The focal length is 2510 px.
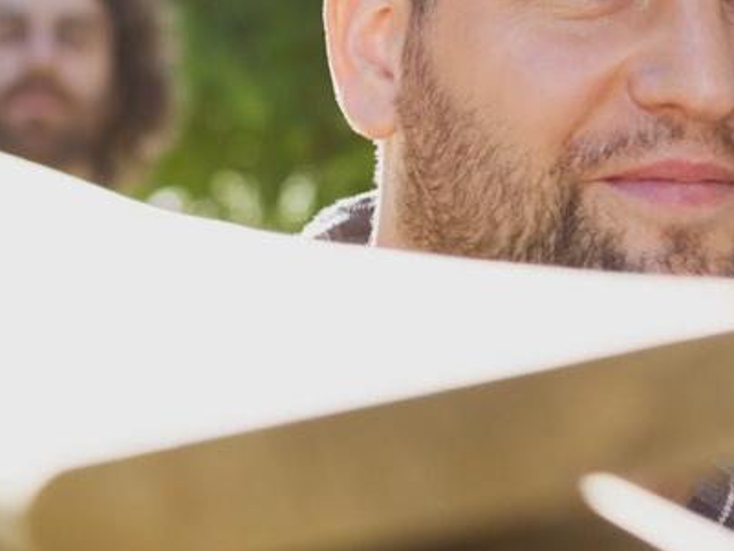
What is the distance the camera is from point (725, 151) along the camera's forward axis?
1070 millimetres

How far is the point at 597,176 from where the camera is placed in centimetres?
108

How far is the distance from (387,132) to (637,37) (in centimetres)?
18

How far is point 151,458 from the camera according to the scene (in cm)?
33

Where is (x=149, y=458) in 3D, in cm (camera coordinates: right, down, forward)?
(-3, 2, 33)

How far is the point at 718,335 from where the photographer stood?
0.37 meters

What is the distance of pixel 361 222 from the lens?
4.65ft

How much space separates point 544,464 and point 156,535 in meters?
0.06

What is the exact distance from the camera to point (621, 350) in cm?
36

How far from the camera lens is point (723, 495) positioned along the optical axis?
1183 mm

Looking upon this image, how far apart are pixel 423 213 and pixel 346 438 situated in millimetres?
820

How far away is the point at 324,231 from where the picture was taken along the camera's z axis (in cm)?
141

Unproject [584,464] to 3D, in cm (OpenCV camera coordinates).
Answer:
(3, 3, 36)

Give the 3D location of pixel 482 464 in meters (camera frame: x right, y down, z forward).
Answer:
(0.02, 0.03, 0.36)

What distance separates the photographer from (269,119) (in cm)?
662

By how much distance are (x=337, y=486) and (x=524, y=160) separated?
766mm

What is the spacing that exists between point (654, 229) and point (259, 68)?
5584 mm

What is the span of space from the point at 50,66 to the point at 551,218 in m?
2.49
